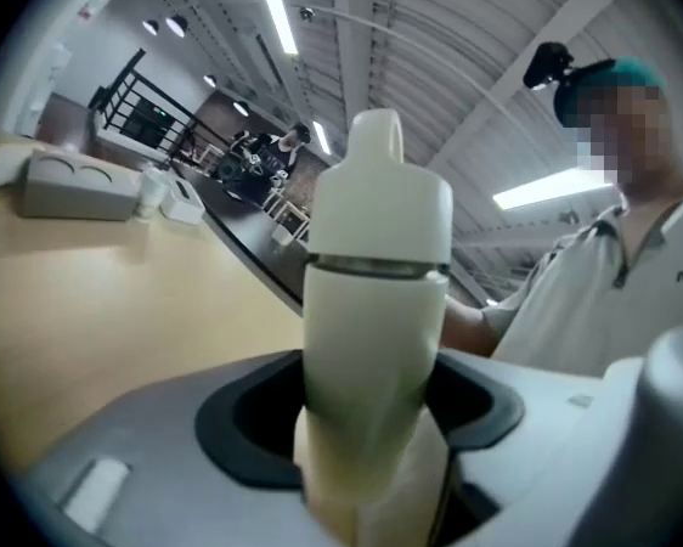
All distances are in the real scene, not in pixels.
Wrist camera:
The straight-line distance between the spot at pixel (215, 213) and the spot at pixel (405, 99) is 2.66m.
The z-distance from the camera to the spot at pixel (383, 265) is 0.07m.
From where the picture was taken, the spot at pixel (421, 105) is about 1.65m away.
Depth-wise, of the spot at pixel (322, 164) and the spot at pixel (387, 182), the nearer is the spot at pixel (387, 182).
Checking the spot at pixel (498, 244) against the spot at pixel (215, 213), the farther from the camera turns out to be the spot at pixel (498, 244).
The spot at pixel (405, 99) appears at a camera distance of 1.72m.
